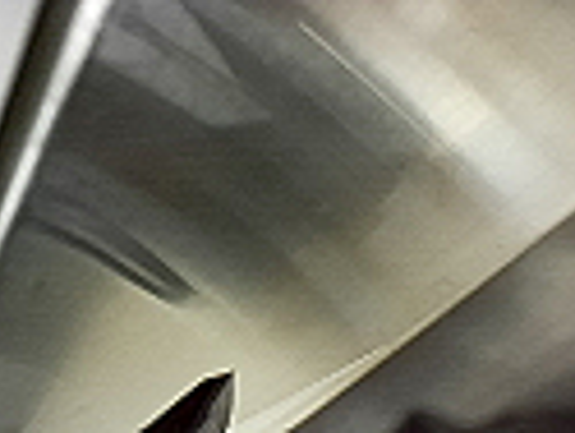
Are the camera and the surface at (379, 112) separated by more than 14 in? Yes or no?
no
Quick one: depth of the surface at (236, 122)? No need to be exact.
Estimated at 7 in.
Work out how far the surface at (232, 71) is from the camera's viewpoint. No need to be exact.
6 in, roughly.
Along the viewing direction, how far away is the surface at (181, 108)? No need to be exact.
6 in.
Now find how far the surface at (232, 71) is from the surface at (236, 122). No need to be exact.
Somewhere around 1 in.
